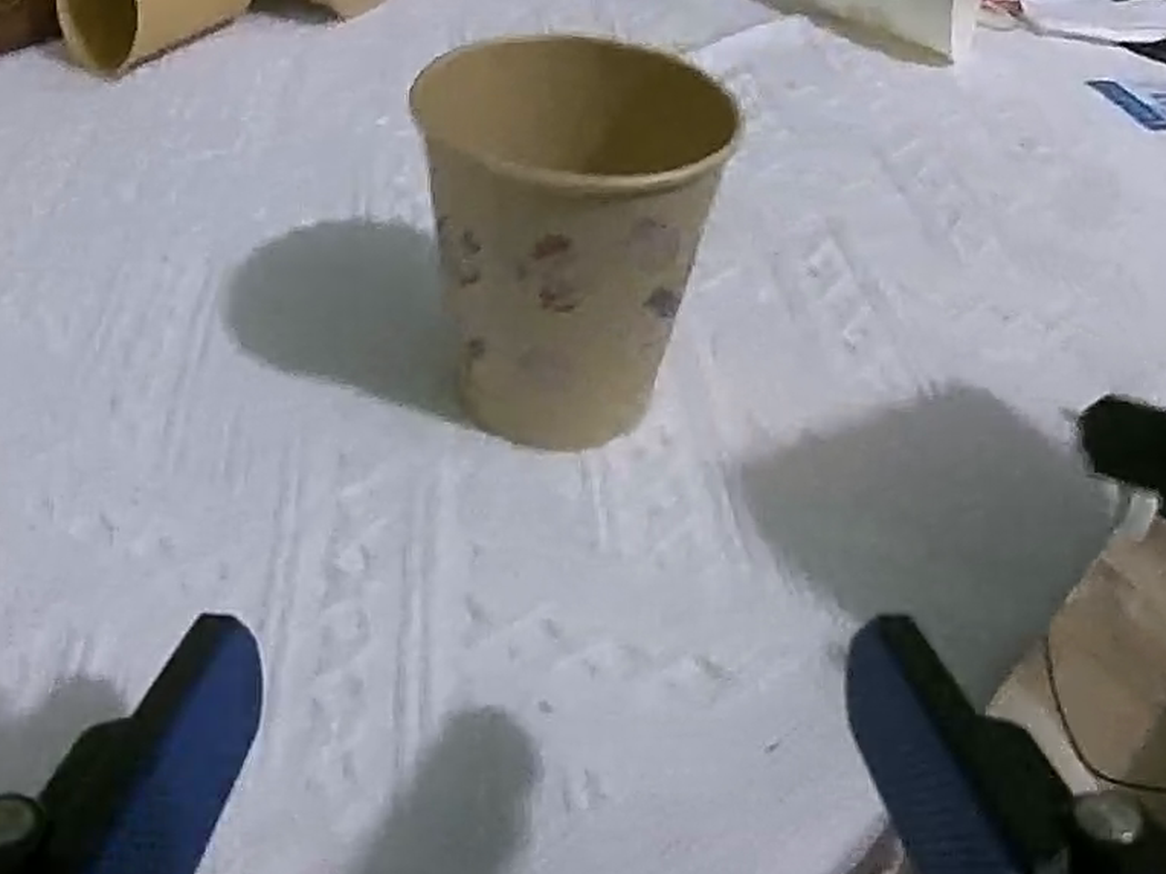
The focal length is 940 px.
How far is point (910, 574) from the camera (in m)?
0.216
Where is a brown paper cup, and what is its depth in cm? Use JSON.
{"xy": [539, 305], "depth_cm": 20.2}
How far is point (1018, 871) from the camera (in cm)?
6.7
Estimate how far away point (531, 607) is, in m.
0.203
